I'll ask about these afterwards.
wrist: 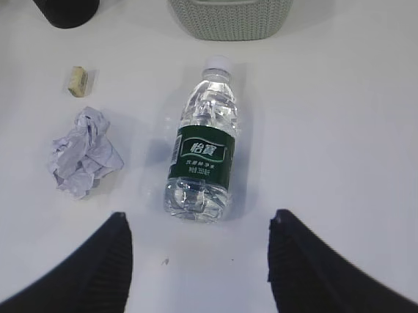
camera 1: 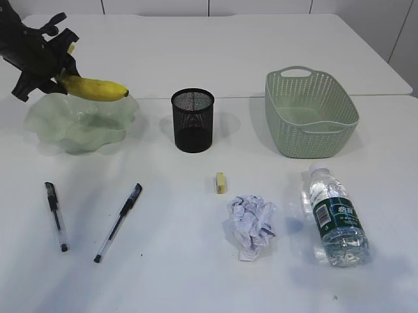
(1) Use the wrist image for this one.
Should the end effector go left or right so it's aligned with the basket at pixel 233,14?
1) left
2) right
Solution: 2
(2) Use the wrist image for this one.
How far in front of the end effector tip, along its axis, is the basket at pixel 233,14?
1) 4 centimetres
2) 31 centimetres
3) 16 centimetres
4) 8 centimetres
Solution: 2
